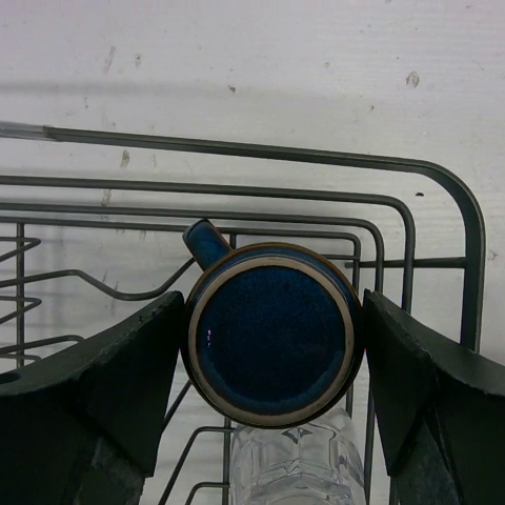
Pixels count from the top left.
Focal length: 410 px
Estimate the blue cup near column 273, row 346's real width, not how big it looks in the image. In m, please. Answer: 0.059 meters
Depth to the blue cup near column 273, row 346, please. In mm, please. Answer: 138 millimeters
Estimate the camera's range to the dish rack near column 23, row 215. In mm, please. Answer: 229 millimeters
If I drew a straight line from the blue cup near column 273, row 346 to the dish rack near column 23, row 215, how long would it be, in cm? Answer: 18.0 centimeters
